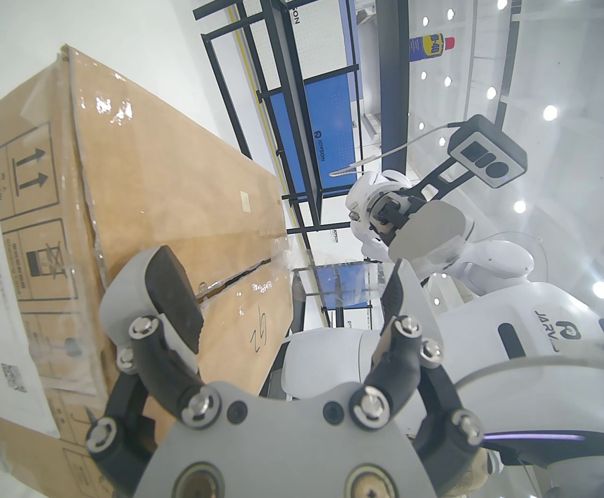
what depth is the closed cardboard box seen at 164,188 at
11.7 cm.

Please give distance of the closed cardboard box seen at 164,188 from point 54,325.
7.9 cm.

What depth does the camera see point 339,41 at?
223.6 cm.

Distance of point 278,55 from the lens?
62.4 cm.

